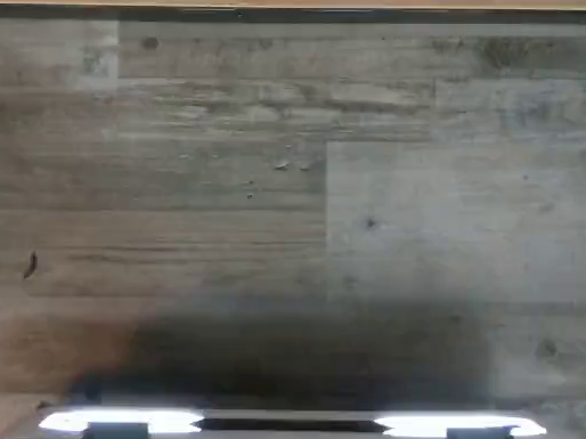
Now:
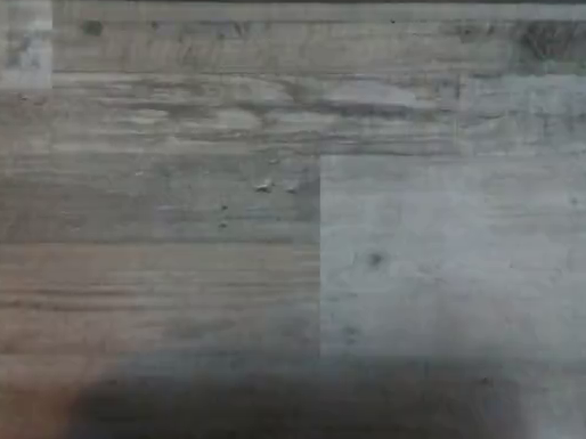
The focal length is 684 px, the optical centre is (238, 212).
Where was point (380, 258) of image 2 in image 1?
[373, 222]
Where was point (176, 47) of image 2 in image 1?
[214, 58]
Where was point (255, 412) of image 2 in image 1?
[275, 343]
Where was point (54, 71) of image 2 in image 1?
[119, 76]
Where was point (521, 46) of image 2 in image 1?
[483, 57]
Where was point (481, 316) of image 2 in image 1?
[453, 268]
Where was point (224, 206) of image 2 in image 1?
[250, 182]
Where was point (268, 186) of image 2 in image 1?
[286, 166]
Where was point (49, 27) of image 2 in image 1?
[116, 43]
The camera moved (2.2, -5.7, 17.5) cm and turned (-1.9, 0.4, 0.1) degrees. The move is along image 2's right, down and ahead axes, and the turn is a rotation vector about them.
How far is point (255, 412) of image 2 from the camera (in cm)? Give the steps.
Same point in image 1: (275, 343)
Lens distortion: small
With the camera's turn undone = (275, 343) rotated by (1.9, -0.4, -0.1) degrees = (270, 320)
Disparity in y = 320 − 412 = -92 px
Pixels from centre = 320 − 212 = 108 px
Depth = (focal length × move down − pixels from centre × move ahead) / disparity = (684 × (-5.7) − 108 × 17.5) / (-92) = (-3898.8 − 1890) / (-92) = -5788.8 / (-92) = 62.9 cm
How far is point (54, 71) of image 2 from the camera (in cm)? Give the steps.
Same point in image 1: (119, 76)
Lens distortion: small
With the camera's turn undone = (119, 76) rotated by (1.9, -0.4, -0.1) degrees = (113, 52)
Disparity in x = 113 − 54 = 59 px
Pixels from centre = 113 − 238 = -125 px
Depth = (focal length × move right − pixels from centre × move ahead) / disparity = (684 × 2.2 − (-125) × 17.5) / 59 = (1504.8 − (-2187.5)) / 59 = 3692.3 / 59 = 62.6 cm
